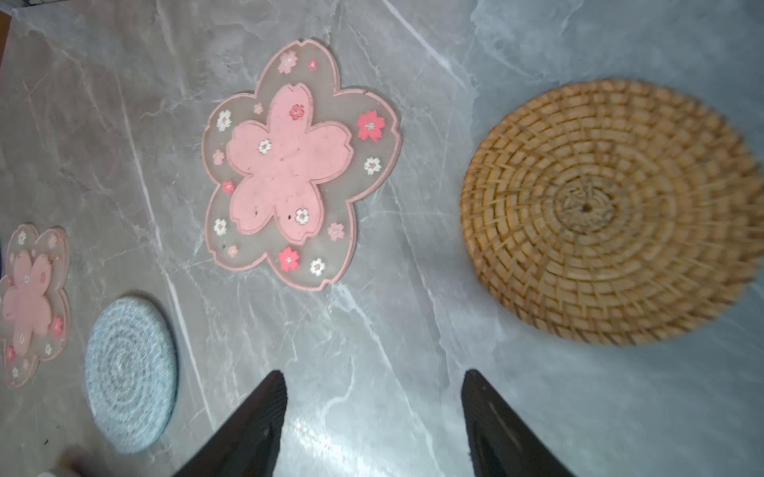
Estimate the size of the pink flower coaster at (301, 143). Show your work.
Real size ≈ 14.0 cm
Opposite edges: (242, 270), (336, 65)
Size in the image = √((336 − 242)² + (270 − 65)²) = 226 px
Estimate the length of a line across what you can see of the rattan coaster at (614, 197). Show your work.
Real size ≈ 10.4 cm
Opposite edges: (612, 80), (612, 343)
Size in the image = 343 − 80 = 263 px
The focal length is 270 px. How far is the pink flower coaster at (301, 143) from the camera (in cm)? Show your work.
Distance from the camera = focal length × real size ÷ size in the image = 270 × 14.0 ÷ 226 = 16.7 cm
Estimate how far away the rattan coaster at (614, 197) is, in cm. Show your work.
Distance from the camera = focal length × real size ÷ size in the image = 270 × 10.4 ÷ 263 = 10.7 cm
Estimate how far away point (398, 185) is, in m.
0.151
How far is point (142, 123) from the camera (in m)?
0.237
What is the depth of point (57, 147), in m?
0.285
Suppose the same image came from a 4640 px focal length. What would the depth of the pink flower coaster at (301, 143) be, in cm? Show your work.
Distance from the camera = focal length × real size ÷ size in the image = 4640 × 14.0 ÷ 226 = 287.4 cm
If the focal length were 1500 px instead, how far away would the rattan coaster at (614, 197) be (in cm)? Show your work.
Distance from the camera = focal length × real size ÷ size in the image = 1500 × 10.4 ÷ 263 = 59.3 cm
